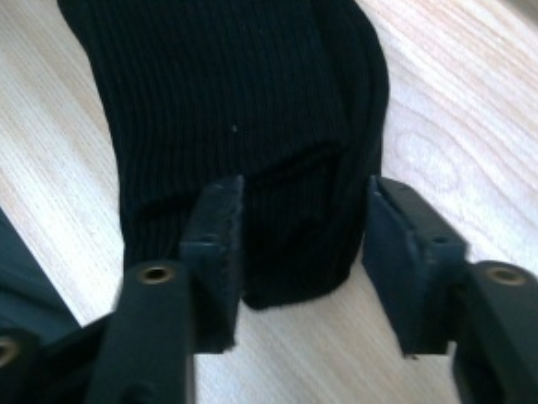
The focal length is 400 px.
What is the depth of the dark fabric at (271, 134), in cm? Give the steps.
True size ~ 8.3 cm
Opposite edges: (113, 134), (380, 134)
Size in the image = 380 - 113 = 267 px
Distance from the camera = focal length * true size / size in the image = 400 * 8.3 / 267 = 12.4 cm
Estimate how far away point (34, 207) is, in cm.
15.8
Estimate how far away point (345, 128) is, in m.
0.111
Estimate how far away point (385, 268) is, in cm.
8.5
